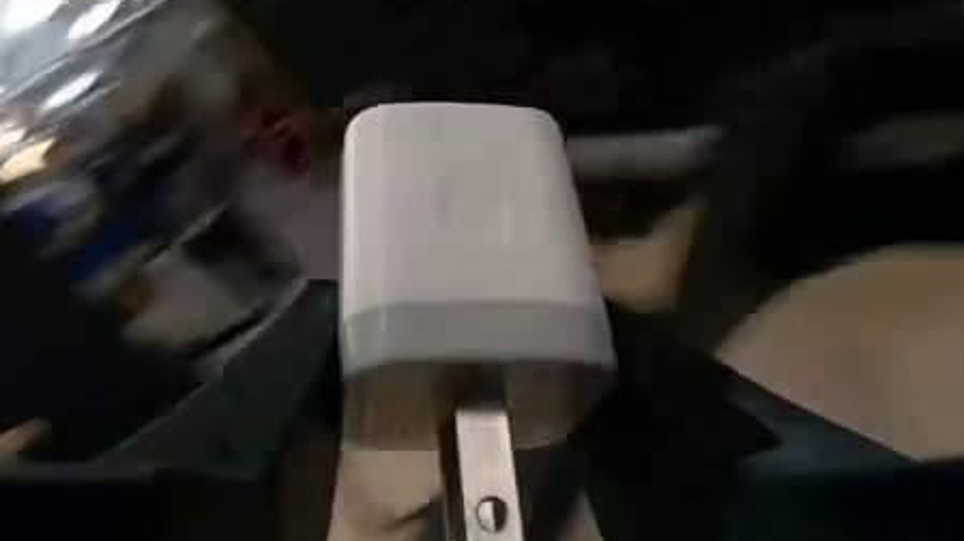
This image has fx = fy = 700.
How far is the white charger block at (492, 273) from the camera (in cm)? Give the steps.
Physical size ≈ 3.1 cm
Opposite edges: (343, 276), (594, 272)
Apparent size = √((594 − 343)² + (276 − 272)²) = 251 px
Depth = focal length × physical size / apparent size = 700 × 3.1 / 251 = 8.6 cm
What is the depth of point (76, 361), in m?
2.840
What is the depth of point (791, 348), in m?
0.411
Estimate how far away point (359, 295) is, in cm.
8.4
